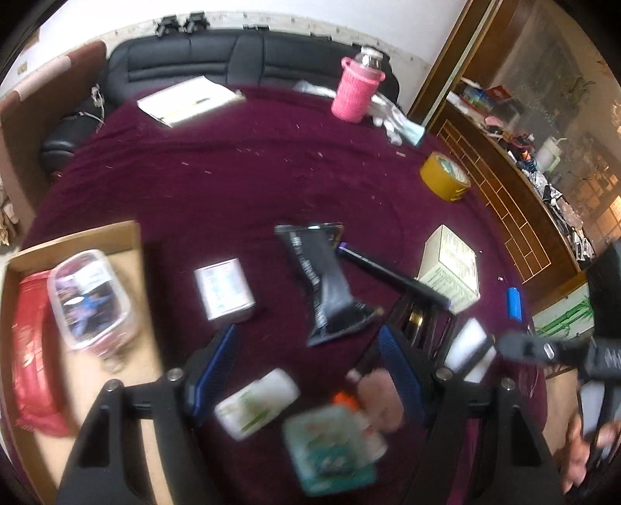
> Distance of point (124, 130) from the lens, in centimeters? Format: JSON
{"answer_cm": 28.7}
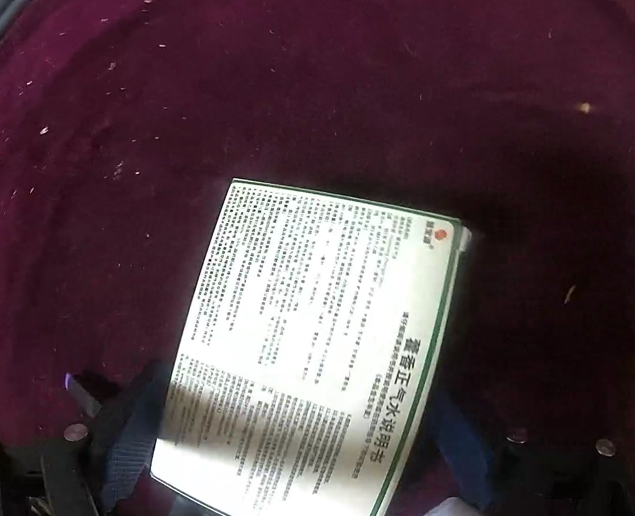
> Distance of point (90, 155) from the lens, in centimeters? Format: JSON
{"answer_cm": 18.0}
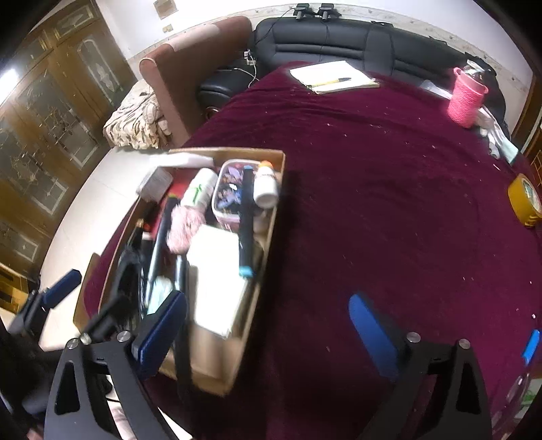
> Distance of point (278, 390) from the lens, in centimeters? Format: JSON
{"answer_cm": 17.3}
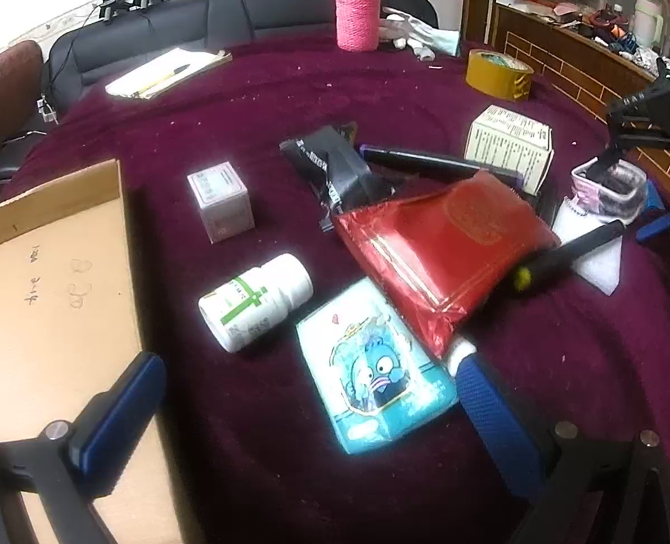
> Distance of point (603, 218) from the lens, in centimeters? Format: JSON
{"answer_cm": 21.5}
